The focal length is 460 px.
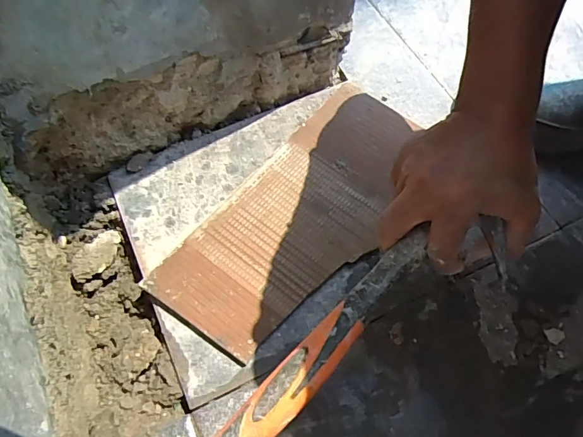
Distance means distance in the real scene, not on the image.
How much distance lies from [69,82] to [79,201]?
0.143 m

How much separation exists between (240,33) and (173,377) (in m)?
0.316

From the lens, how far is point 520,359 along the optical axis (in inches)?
15.95

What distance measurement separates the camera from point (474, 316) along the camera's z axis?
42.1 centimetres

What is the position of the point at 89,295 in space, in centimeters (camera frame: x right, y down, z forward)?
(-19.8, 7.6, 44.8)

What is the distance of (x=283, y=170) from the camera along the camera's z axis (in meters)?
0.478

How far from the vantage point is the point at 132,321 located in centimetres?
43.5

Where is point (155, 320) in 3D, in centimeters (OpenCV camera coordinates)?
(-12.4, 9.3, 41.6)

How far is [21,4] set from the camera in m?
0.310

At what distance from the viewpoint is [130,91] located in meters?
0.426

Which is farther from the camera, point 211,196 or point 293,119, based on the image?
point 293,119

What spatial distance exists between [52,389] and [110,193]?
0.210 metres

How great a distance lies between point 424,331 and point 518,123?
198 millimetres

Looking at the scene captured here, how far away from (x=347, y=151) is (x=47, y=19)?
0.298 meters

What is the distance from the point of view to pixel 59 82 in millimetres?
368

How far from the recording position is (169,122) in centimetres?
48.4

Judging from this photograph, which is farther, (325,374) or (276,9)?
(276,9)

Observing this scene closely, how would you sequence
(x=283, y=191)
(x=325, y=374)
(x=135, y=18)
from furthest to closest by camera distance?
(x=283, y=191) → (x=135, y=18) → (x=325, y=374)

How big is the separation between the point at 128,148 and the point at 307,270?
0.227 m

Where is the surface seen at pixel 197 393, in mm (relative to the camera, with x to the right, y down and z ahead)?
(-78, 145, 380)

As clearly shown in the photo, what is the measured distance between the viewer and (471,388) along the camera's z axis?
39.2 cm

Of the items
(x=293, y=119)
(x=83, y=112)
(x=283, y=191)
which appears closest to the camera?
(x=83, y=112)
